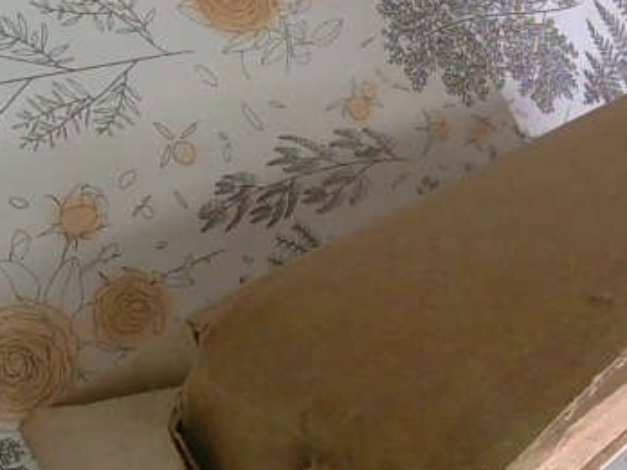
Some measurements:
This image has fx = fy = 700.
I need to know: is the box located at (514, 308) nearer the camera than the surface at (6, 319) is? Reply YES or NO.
YES
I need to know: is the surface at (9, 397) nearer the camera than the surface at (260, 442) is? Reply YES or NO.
NO
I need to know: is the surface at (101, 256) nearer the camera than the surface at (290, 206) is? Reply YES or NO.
YES
